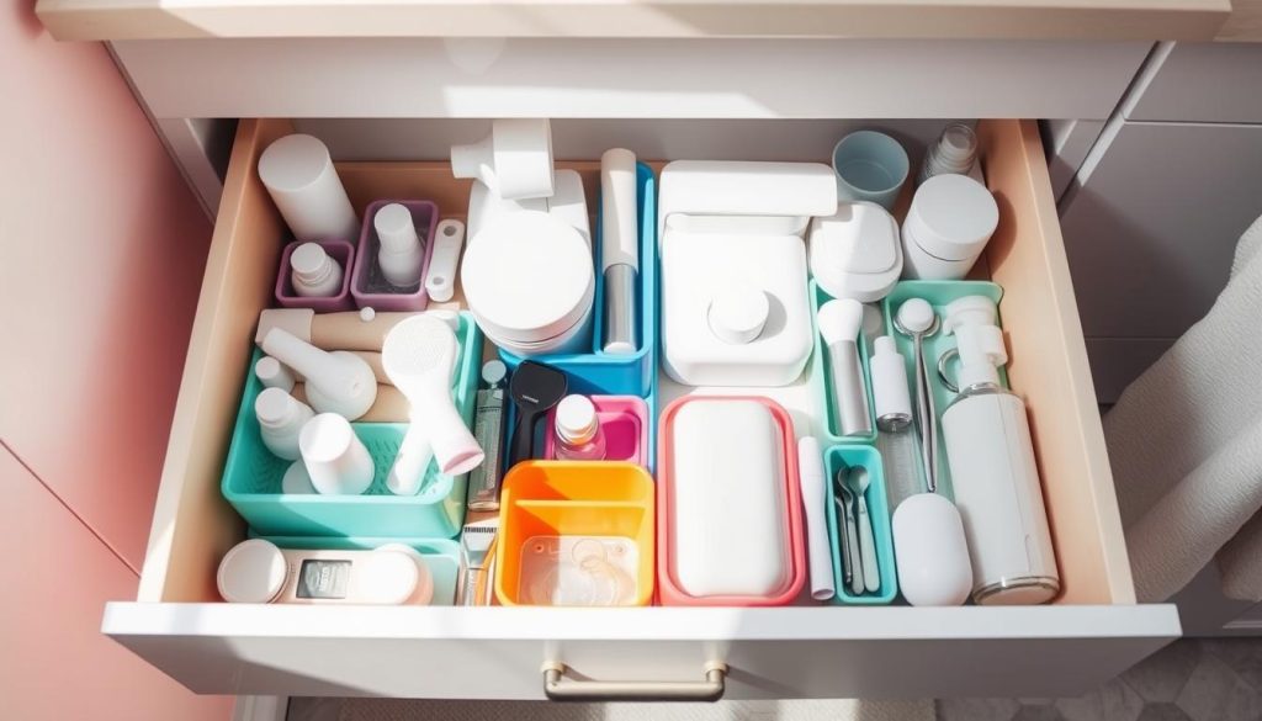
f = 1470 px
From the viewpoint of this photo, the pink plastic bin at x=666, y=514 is 92.9 centimetres away.
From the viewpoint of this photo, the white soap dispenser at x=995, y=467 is 94.0 centimetres away.
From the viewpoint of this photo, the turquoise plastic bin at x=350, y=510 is 93.1 centimetres away.
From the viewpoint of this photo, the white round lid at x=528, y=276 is 95.7 centimetres away.
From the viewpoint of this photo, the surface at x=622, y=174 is 103.6 centimetres away.
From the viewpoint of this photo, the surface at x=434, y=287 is 101.9 centimetres away.
